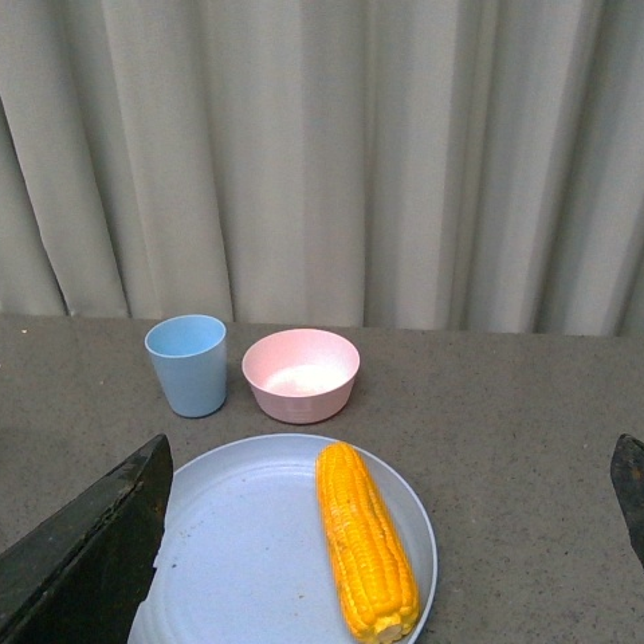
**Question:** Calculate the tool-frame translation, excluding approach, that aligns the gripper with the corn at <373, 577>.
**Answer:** right 14mm, down 232mm

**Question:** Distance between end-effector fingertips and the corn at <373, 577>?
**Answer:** ~269mm

